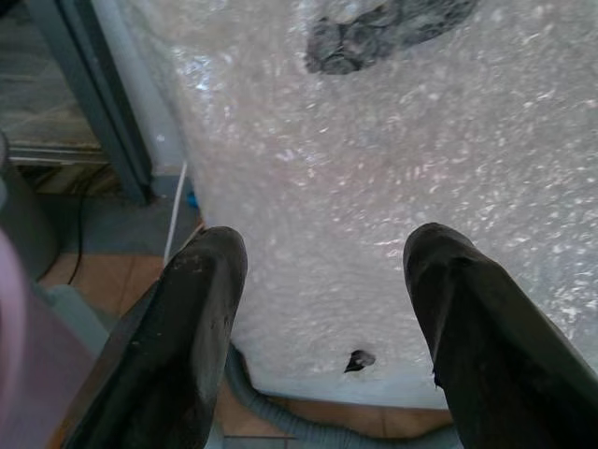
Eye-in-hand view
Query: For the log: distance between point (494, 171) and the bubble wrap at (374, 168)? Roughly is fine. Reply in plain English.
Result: The actual distance between point (494, 171) and the bubble wrap at (374, 168) is close to 5 cm.
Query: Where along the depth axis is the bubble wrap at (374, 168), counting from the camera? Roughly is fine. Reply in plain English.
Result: Looking through the camera, the bubble wrap at (374, 168) is about 16 cm away.
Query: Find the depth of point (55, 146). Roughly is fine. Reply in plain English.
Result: The camera's distance to point (55, 146) comes out to 107 cm.
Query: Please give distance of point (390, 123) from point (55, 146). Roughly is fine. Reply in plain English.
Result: A string stretched from point (390, 123) to point (55, 146) would measure 120 cm.
